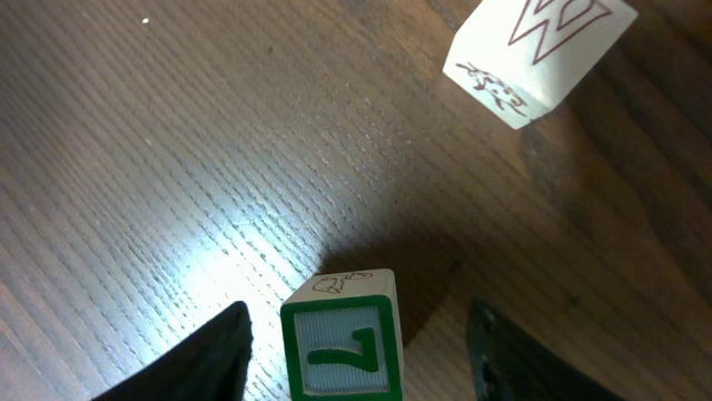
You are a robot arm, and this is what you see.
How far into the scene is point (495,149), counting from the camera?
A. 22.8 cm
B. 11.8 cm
B.

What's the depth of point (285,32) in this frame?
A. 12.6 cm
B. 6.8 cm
A.

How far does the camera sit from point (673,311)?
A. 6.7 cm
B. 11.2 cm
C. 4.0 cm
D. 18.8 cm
B.

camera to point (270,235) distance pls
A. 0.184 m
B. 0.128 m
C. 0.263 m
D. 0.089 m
B.

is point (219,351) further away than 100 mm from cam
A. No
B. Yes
A.

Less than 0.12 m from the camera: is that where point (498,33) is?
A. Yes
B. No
A.

